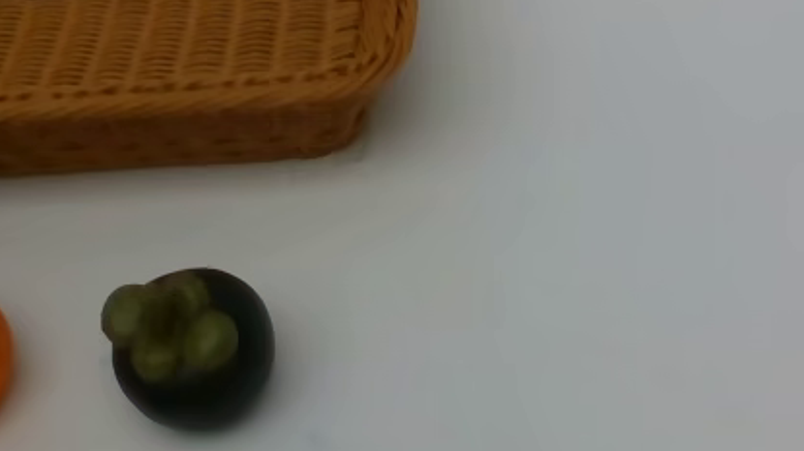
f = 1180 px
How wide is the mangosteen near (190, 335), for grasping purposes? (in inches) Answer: 2.3 inches wide.
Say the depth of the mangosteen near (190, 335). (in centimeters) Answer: Estimated at 42.2 centimeters.
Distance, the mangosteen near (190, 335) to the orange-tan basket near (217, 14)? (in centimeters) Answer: Around 28.2 centimeters, point to point.
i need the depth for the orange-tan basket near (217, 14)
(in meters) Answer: Close to 0.655 meters.
